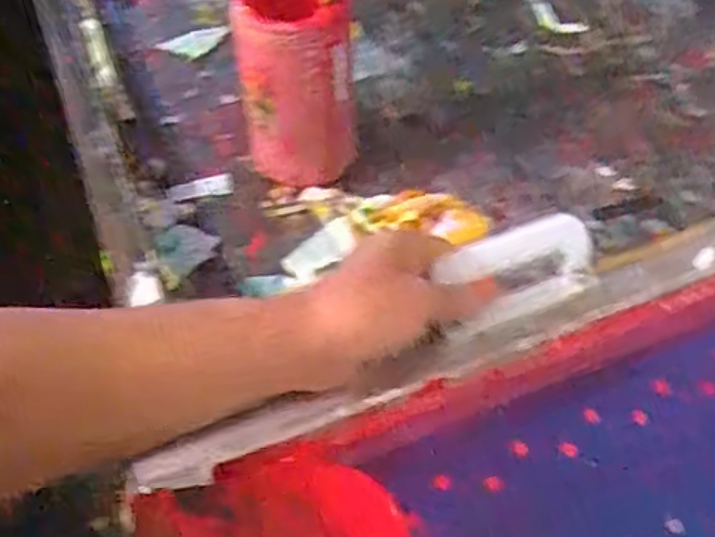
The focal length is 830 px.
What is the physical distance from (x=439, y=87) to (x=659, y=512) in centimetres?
48.4

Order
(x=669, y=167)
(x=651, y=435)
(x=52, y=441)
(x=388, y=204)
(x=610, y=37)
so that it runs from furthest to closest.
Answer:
(x=610, y=37)
(x=669, y=167)
(x=388, y=204)
(x=651, y=435)
(x=52, y=441)

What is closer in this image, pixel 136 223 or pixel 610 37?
pixel 136 223

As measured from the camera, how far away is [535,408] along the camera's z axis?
0.54 m

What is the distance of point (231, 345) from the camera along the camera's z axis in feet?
1.60

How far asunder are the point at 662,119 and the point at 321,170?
352mm

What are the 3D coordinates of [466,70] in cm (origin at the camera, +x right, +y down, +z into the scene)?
(11.7, -21.0, 89.7)

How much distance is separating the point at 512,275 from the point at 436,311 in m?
0.07

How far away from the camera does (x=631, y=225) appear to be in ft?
2.39

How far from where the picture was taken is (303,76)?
26.88 inches

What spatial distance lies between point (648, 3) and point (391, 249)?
24.39 inches

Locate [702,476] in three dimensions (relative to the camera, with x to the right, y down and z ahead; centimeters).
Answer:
(21.8, 13.2, 51.2)

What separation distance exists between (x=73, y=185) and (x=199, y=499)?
1.160ft

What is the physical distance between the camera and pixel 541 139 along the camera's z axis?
814mm

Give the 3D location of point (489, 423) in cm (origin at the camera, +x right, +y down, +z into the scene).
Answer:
(8.6, 10.1, 53.3)

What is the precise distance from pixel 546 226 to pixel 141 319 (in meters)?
0.28

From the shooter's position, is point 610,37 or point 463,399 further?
point 610,37

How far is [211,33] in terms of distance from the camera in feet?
3.00

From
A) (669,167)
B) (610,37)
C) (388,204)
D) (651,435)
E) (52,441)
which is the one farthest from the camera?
(610,37)

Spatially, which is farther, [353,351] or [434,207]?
[434,207]

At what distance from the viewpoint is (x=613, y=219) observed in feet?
2.40

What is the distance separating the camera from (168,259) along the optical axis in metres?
0.73

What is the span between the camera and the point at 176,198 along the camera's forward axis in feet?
2.54
